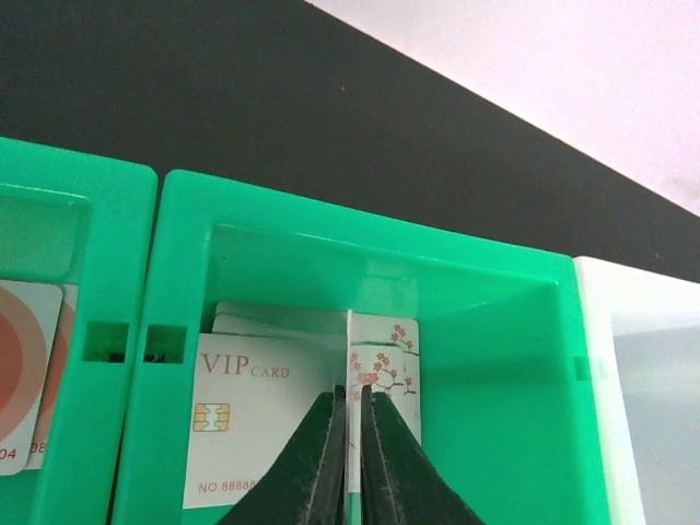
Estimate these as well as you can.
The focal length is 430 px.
What is the range offset of the spot at <520, 19> behind the spot at <286, 439> in centimeters?
Roughly 6.6 centimeters
